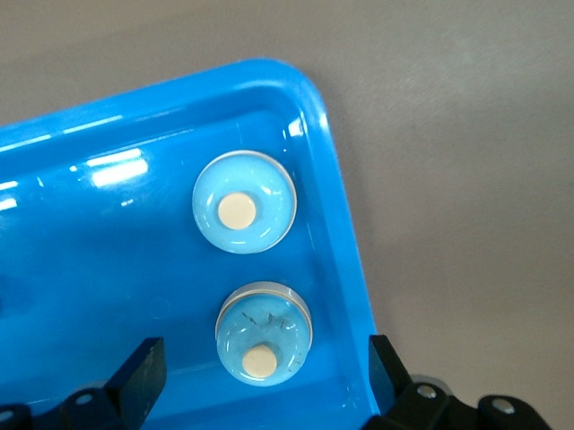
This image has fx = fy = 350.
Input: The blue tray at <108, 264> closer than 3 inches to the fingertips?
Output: no
